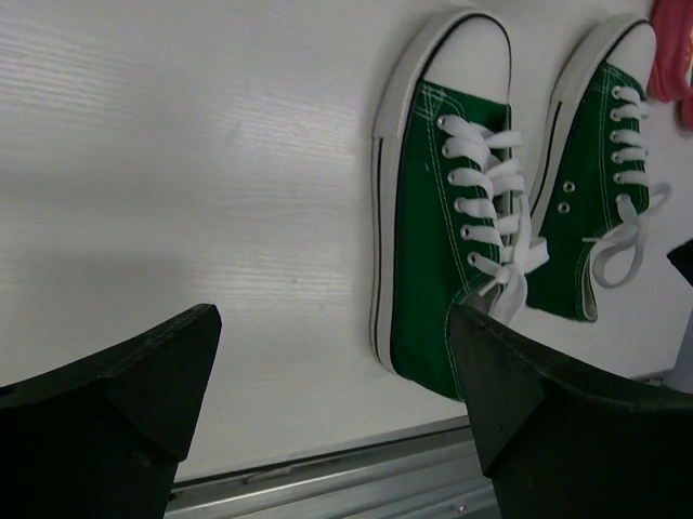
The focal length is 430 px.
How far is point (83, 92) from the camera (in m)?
0.197
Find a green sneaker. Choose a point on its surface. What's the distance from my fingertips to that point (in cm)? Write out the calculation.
Where the fingertips would meet: pixel (332, 311), depth: about 14.9 cm
Green sneaker: pixel (448, 253), depth: about 26.6 cm
Forward = object depth - fingertip depth = 26.6 - 14.9 = 11.7 cm
Right of the fingertips: about 6.8 cm
Down from the fingertips: about -2.4 cm
Distance = sqrt(forward^2 + right^2 + down^2) = sqrt(11.7^2 + 6.8^2 + (-2.4)^2) = 13.7 cm
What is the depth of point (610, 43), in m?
0.335
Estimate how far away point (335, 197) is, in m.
0.279
